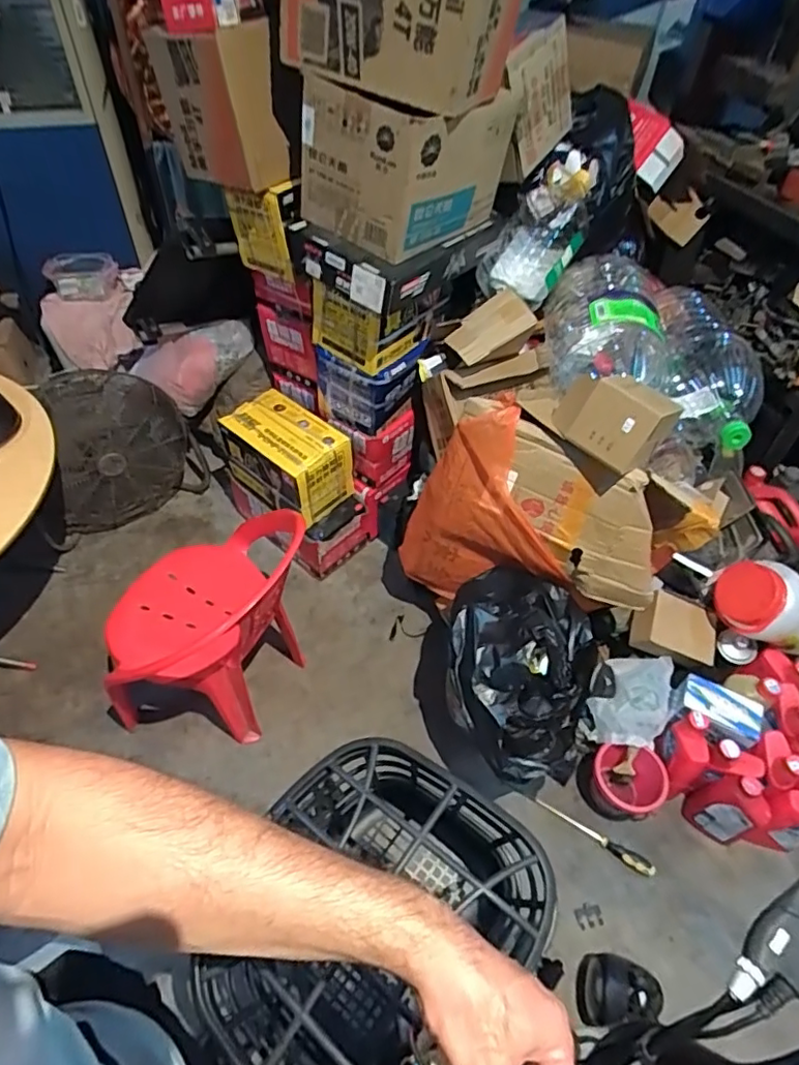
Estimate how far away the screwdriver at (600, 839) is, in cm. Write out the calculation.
Edge pixels: (533, 800), (655, 875)
Actual span across the line of sight ≈ 30.9 cm
Span in pixels = √((655 − 533)² + (875 − 800)²) = 143 px
Focal length ≈ 590 px
Distance from the camera = focal length × actual span / span in pixels = 590 × 30.9 / 143 = 127.5 cm
